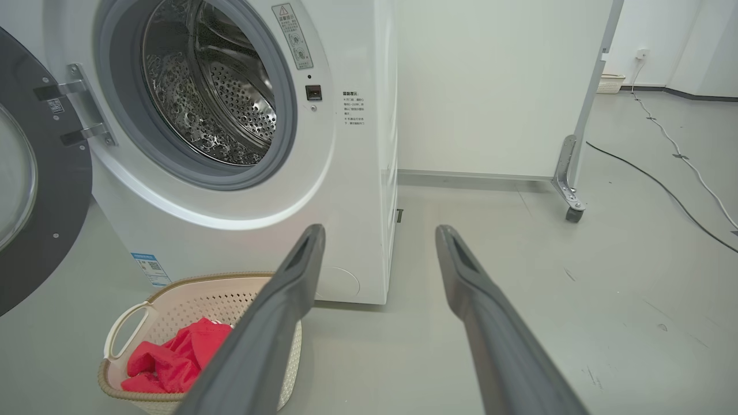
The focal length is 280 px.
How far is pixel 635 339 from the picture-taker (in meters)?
0.540

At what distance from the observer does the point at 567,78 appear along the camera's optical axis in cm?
79.3

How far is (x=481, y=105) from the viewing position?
0.881 meters

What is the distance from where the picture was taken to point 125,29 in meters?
0.403

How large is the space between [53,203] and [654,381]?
1.021m

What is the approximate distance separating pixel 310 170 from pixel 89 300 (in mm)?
713

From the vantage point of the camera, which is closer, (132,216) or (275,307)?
(275,307)

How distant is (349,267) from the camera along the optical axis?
1.801 feet

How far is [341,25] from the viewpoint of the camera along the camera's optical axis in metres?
0.329

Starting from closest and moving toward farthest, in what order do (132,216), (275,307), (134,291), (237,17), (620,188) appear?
1. (275,307)
2. (237,17)
3. (132,216)
4. (134,291)
5. (620,188)

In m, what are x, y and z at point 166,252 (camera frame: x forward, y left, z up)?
(0.595, 0.426, -0.101)

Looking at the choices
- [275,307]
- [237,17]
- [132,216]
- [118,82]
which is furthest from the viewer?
[132,216]

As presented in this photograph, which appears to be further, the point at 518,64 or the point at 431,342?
the point at 518,64

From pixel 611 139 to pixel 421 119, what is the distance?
47.75 inches

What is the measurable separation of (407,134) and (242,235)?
2.148 feet

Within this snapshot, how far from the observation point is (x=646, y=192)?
1006 millimetres

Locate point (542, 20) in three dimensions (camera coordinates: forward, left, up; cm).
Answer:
(72.9, -46.0, 48.7)

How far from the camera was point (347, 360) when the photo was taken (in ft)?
1.748

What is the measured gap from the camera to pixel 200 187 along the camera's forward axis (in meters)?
0.514

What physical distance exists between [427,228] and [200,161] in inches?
24.52

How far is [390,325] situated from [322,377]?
16.4 cm

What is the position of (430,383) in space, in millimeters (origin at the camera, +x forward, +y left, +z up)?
(492, -110, -312)

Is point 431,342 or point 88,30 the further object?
point 431,342
